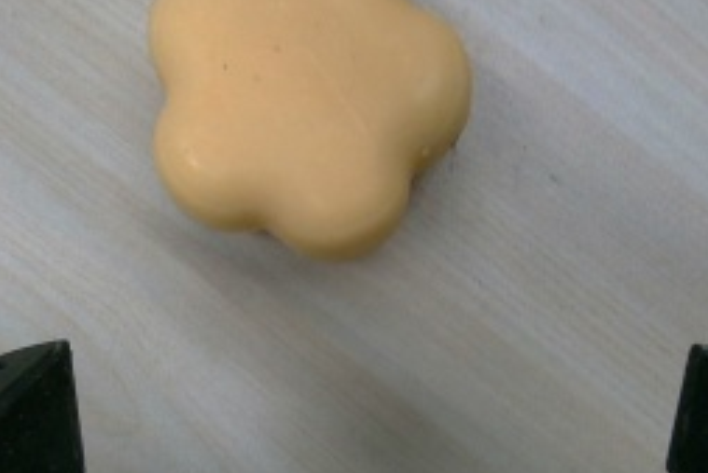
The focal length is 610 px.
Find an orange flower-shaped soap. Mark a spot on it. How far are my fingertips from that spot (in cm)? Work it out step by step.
Where the fingertips would meet: at (368, 359), depth: about 11.2 cm
Orange flower-shaped soap: at (314, 76), depth: about 11.1 cm
Forward = object depth - fingertip depth = 11.1 - 11.2 = -0.1 cm
Right of the fingertips: about -1.0 cm
Down from the fingertips: about -5.2 cm
Straight-line distance = sqrt(forward^2 + right^2 + down^2) = sqrt((-0.1)^2 + (-1.0)^2 + (-5.2)^2) = 5.3 cm
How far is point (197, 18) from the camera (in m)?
0.11
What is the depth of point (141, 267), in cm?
15.0
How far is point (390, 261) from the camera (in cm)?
14.7
